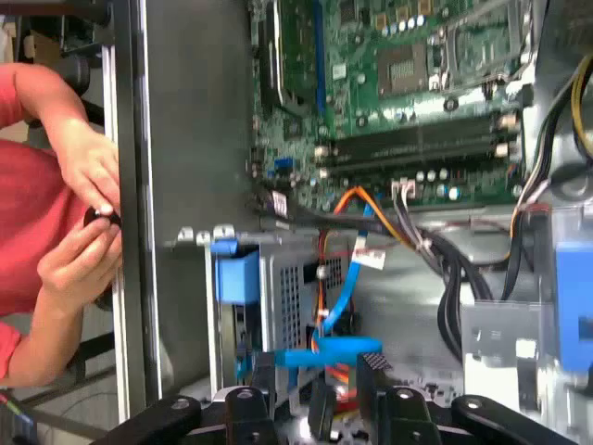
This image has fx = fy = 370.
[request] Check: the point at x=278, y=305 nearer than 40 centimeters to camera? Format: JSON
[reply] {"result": true}
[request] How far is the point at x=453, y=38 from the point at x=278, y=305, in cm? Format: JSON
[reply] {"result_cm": 25.4}
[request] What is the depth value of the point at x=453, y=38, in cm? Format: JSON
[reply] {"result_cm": 29.6}
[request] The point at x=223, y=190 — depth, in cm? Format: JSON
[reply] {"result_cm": 35.2}
